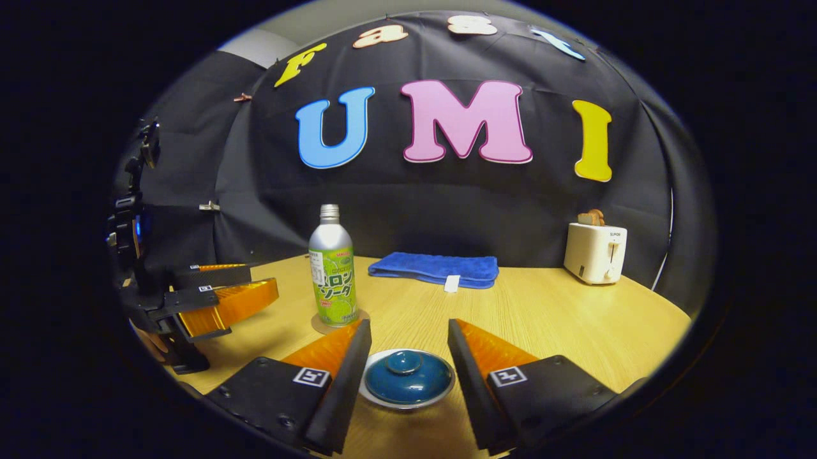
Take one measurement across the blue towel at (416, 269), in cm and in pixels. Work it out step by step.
Actual size ~ 37.0 cm
Endpoints: (369, 267), (498, 273)
Size in pixels = sqrt((498 - 369)**2 + (273 - 267)**2) = 129 px
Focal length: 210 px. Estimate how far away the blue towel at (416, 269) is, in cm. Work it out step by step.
Depth = focal length * actual size / size in pixels = 210 * 37.0 / 129 = 60.2 cm
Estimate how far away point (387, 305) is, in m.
0.39
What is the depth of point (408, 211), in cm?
65.3
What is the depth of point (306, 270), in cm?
59.1
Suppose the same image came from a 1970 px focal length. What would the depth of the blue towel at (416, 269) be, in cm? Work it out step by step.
Depth = focal length * actual size / size in pixels = 1970 * 37.0 / 129 = 565.0 cm
